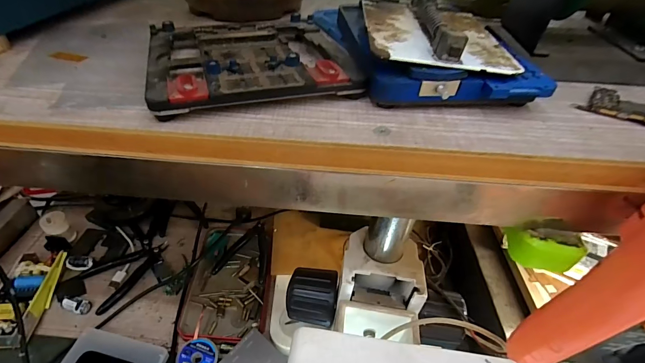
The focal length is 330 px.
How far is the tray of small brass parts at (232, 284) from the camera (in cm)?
45.5
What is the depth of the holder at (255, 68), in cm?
20.9
